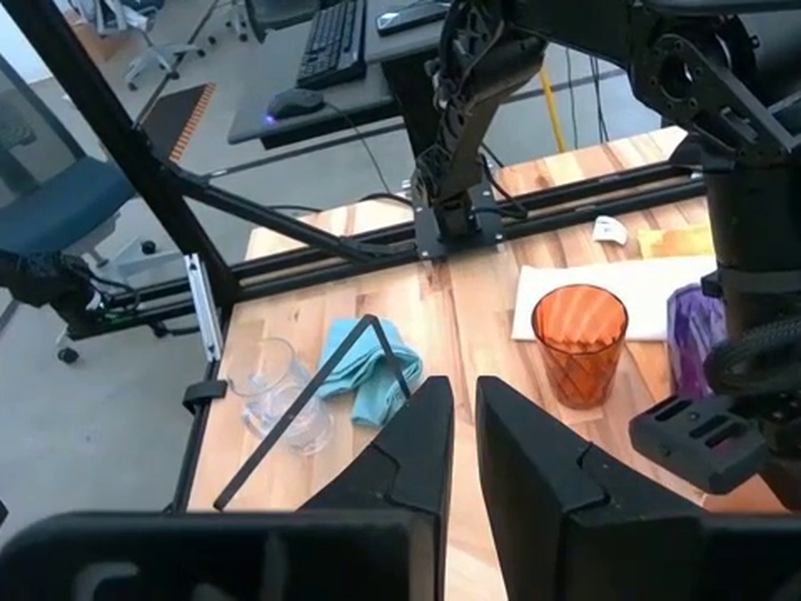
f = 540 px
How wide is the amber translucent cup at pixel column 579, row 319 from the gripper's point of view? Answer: 8.0 centimetres.
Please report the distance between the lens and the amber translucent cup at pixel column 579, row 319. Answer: 52.6 centimetres.
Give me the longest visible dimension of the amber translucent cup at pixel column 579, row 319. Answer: 12.2 centimetres.
